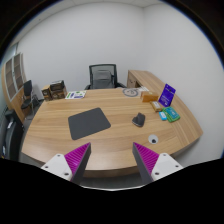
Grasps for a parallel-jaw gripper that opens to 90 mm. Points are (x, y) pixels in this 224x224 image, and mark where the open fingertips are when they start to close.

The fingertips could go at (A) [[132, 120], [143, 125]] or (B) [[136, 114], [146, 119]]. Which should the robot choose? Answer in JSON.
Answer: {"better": "B", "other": "slips"}

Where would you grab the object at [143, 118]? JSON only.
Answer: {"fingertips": [[136, 114], [145, 122]]}

